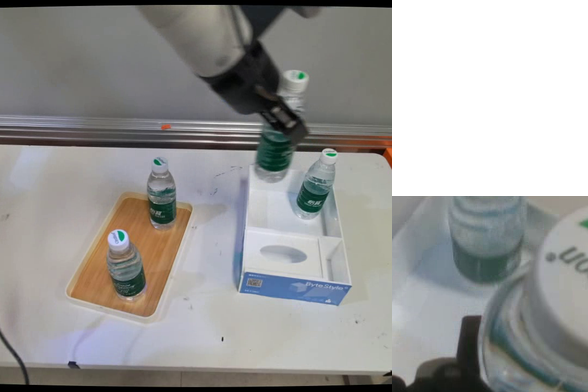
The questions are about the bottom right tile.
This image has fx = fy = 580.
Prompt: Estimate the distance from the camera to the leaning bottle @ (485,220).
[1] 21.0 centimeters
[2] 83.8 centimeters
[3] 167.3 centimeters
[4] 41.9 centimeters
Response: 4

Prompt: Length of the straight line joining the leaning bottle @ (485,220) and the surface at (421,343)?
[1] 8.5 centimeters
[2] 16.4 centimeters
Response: 2

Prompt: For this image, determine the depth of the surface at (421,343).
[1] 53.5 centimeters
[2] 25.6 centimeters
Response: 1

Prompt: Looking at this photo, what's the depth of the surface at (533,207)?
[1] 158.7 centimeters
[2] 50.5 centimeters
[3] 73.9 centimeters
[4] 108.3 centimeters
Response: 2

